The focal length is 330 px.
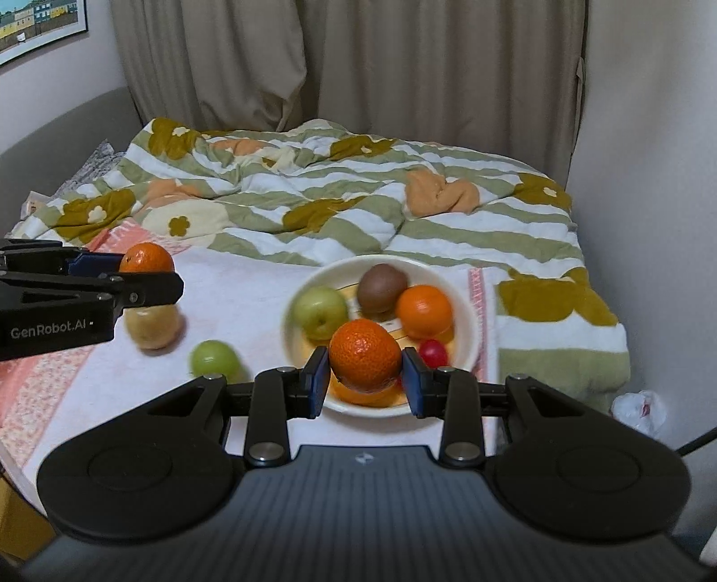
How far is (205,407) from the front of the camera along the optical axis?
0.072 meters

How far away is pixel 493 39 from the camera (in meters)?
0.954

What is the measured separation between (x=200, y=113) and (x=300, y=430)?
1.596 metres

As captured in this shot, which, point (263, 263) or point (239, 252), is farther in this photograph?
point (239, 252)

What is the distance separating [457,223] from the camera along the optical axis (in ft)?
2.709

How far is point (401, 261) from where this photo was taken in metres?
0.386

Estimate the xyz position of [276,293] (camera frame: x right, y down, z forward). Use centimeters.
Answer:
(-10.4, 2.2, 39.8)

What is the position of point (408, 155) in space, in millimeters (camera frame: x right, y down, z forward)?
(154, -405, 1071)

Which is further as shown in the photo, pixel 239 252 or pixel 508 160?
pixel 508 160

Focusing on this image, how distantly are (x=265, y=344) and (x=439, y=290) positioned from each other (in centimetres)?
19.0

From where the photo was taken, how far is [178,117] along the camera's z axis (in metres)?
1.369

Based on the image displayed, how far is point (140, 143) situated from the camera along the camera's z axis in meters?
1.016

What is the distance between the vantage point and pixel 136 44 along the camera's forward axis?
109.2 cm

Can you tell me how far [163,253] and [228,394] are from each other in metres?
0.119

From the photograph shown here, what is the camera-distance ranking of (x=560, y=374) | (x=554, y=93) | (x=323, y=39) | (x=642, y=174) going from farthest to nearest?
(x=323, y=39) → (x=554, y=93) → (x=642, y=174) → (x=560, y=374)

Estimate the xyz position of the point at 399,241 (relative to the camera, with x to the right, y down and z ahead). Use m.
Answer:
(0.088, -0.081, 0.789)

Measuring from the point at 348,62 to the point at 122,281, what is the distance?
1346mm

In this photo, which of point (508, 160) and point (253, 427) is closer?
point (253, 427)

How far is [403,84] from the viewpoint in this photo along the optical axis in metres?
1.201

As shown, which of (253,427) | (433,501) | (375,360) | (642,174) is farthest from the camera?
(642,174)

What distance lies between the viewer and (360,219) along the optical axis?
0.759m

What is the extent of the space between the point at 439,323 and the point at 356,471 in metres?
0.271

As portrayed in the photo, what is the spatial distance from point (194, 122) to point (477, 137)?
133.1 cm
